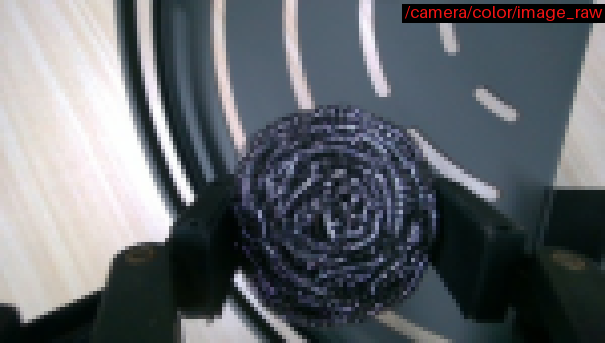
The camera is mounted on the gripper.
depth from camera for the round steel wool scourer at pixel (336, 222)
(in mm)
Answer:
Depth: 79 mm.
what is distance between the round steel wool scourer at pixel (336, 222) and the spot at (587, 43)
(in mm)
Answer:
Best guess: 170 mm.
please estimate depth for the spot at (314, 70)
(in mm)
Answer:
Roughly 165 mm from the viewpoint.
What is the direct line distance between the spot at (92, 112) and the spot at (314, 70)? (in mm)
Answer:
Roughly 129 mm.
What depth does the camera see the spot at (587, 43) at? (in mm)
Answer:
The camera is 153 mm from the spot at (587, 43).
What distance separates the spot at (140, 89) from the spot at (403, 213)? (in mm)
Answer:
approx 160 mm
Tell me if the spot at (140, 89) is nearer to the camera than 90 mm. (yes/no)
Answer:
No.
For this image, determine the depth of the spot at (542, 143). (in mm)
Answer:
The depth is 154 mm.
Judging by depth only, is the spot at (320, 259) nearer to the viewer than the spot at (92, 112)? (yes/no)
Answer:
Yes.
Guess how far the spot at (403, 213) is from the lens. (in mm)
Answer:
Looks like 81 mm.
